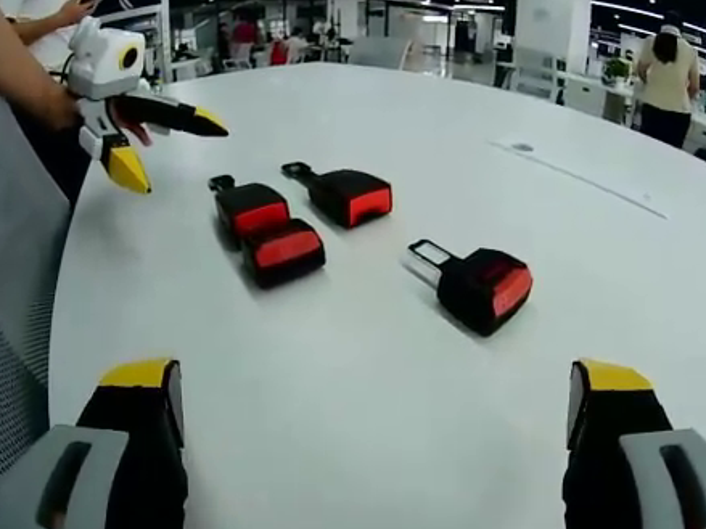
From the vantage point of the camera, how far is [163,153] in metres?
0.503

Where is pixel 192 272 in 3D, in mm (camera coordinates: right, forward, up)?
(-129, 252, -9)

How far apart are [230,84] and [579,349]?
141.5 centimetres

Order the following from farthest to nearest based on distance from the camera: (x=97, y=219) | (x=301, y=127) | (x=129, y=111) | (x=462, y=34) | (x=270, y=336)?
1. (x=462, y=34)
2. (x=301, y=127)
3. (x=97, y=219)
4. (x=129, y=111)
5. (x=270, y=336)

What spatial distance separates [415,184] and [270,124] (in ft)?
1.239

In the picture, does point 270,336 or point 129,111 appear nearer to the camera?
point 270,336

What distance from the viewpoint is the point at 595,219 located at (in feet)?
1.044

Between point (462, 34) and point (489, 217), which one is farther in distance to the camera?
point (462, 34)

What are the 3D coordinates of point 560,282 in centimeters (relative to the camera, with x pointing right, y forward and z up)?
(16.6, 23.9, -1.9)

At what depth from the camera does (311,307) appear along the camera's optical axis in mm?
225

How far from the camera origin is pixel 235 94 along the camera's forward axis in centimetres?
96.1

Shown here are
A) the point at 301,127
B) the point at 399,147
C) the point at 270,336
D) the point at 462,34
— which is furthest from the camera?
the point at 462,34

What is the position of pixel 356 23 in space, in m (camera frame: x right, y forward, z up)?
(0.033, 5.646, 4.852)

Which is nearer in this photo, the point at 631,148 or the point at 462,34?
the point at 631,148

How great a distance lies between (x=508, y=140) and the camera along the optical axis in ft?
1.803

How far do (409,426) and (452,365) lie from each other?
48 mm

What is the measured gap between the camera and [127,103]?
10.94 inches

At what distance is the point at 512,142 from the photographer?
543 mm

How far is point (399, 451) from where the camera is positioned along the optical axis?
146mm

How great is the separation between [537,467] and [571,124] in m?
0.920

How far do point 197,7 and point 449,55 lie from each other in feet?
17.411

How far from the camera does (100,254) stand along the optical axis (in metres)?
0.265

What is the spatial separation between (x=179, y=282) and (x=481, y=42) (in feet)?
23.624
